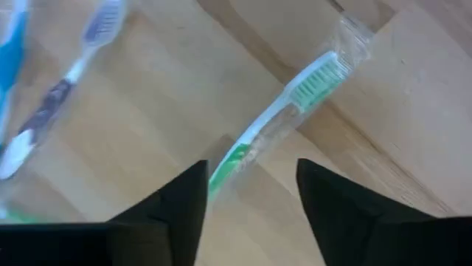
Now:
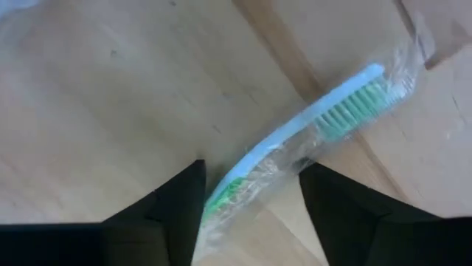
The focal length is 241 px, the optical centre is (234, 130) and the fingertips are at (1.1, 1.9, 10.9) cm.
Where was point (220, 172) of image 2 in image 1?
[227, 144]
